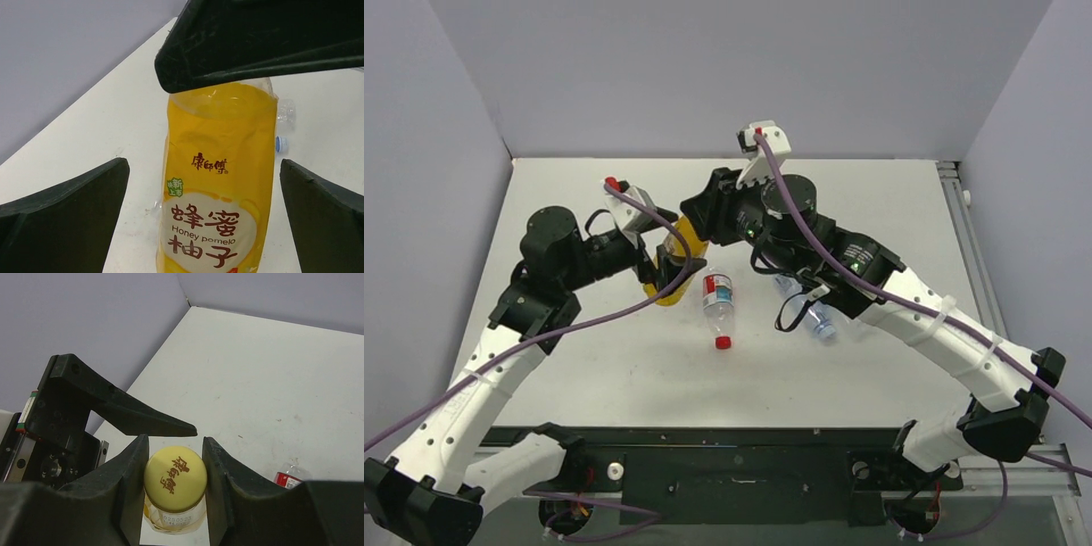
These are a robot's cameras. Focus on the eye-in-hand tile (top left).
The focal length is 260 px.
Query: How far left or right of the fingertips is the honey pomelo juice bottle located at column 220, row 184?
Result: Right: 0.9 cm
